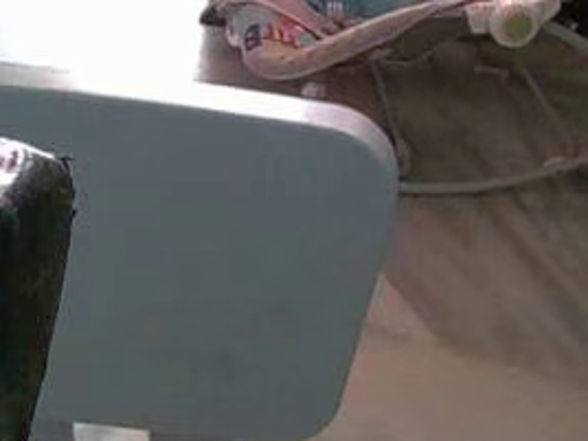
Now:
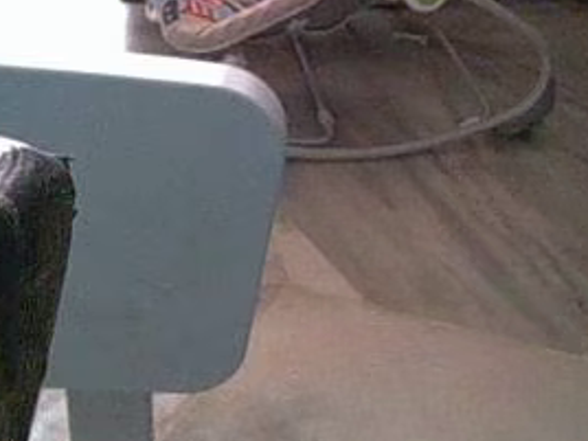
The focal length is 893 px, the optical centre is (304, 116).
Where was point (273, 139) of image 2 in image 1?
[387, 186]
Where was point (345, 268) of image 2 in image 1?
[419, 308]
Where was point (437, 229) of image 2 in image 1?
[516, 272]
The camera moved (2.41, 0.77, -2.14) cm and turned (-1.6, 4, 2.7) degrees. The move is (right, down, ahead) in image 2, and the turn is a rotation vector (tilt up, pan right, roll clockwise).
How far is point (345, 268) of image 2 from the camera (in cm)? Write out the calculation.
In image 1: (419, 308)
Lens distortion: small
With the camera's turn undone = (419, 308) rotated by (1.6, -4, -2.7) degrees = (364, 277)
Parallax in x = 364 − 345 = 19 px
Pixels from centre = 364 − 304 = 60 px
Depth = (focal length × move right − pixels from centre × move ahead) ÷ parallax = (893 × 2.41 − 60 × (-2.14)) ÷ 19 = (2152.13 − (-128.4)) ÷ 19 = 2280.53 ÷ 19 = 120.0 cm
